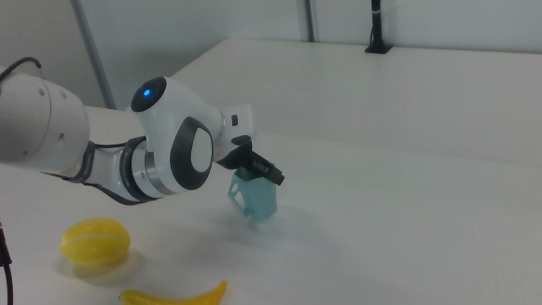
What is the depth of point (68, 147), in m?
0.667
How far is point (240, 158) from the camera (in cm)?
100.7
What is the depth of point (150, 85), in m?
0.868
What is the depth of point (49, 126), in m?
0.643
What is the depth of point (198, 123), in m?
0.883
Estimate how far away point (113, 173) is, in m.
0.875
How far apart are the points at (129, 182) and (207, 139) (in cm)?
13.7
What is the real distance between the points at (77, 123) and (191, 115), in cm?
23.4
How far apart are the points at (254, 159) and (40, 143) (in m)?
0.444
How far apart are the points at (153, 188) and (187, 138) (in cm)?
9.4
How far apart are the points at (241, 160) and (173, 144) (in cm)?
19.1
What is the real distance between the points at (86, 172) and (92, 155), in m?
0.030
